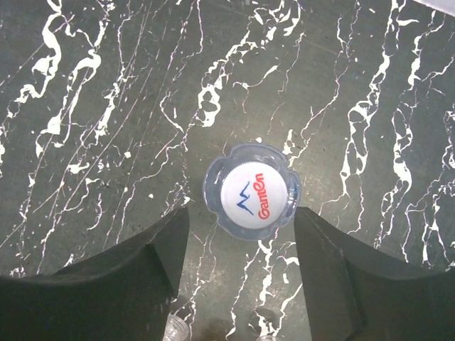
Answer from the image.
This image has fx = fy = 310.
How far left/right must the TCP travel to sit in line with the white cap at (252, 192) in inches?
Around 0.2 inches right.
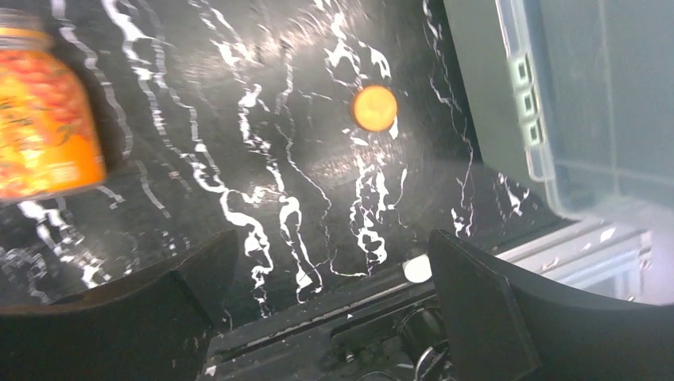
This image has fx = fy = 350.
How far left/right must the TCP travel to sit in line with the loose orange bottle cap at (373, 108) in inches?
Around 1.4 inches right.
